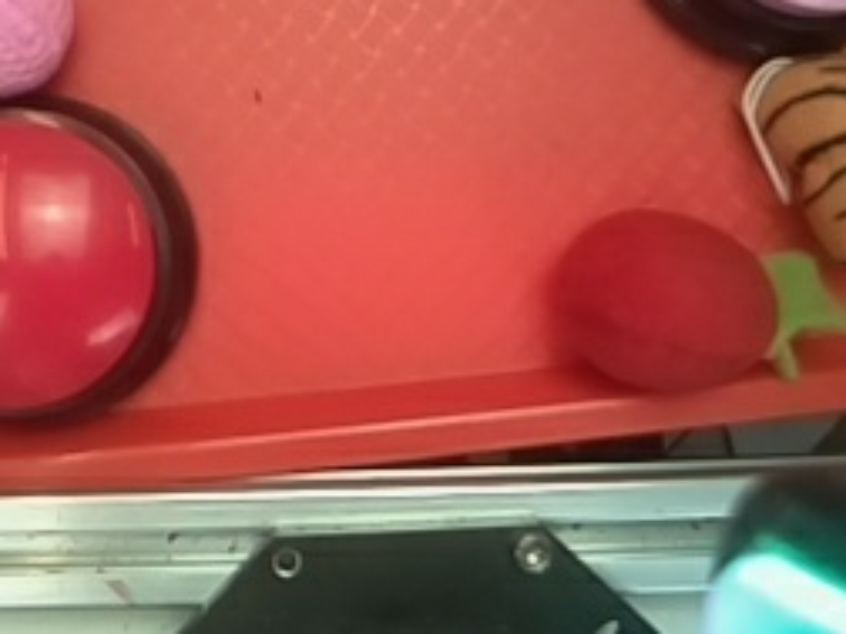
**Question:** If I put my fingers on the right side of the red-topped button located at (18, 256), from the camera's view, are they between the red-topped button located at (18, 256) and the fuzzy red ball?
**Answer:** yes

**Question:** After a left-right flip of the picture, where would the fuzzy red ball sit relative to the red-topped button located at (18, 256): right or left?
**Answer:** left

